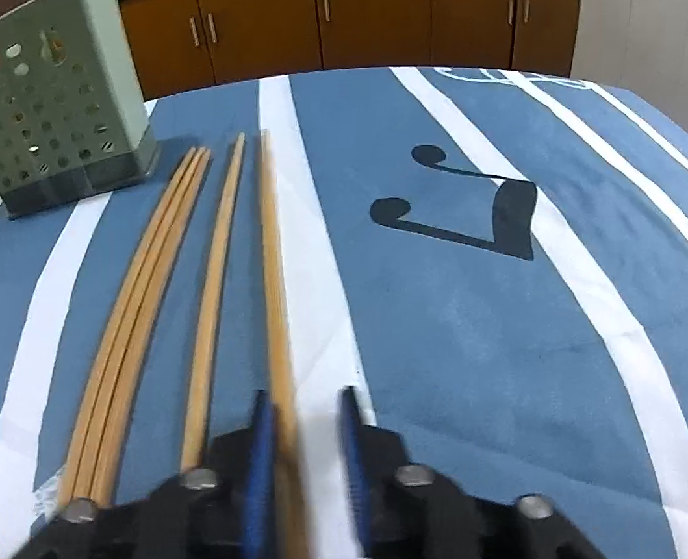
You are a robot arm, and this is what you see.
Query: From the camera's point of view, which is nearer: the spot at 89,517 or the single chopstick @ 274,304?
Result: spot at 89,517
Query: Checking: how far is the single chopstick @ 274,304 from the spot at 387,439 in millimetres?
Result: 78
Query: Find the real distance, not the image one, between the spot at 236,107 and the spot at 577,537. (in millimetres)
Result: 345
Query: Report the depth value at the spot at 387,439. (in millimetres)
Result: 96
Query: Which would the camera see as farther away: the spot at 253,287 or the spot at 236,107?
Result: spot at 236,107
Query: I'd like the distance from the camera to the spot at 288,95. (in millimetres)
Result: 320
